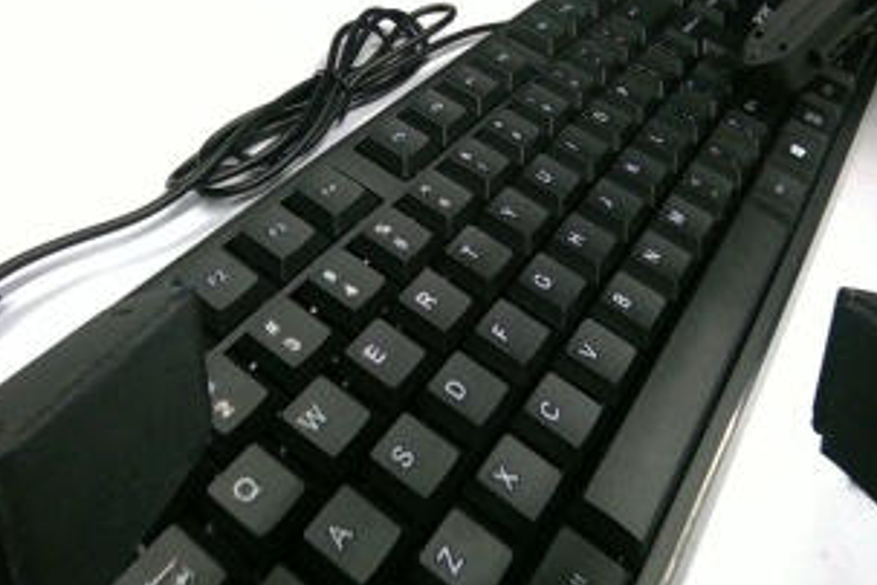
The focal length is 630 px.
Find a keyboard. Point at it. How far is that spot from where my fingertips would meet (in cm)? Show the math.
Where the fingertips would meet: pixel (507, 308), depth ≈ 11.4 cm
Keyboard: pixel (493, 293), depth ≈ 15.8 cm
Forward = object depth - fingertip depth = 15.8 - 11.4 = 4.4 cm
Right of the fingertips ≈ 0.0 cm
Down from the fingertips ≈ -0.1 cm
Total distance = √(forward² + right² + down²) = √(4.4² + 0.0² + (-0.1)²) = 4.4 cm
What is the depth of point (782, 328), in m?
0.184
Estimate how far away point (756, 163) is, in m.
0.211
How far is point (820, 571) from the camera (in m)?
0.141
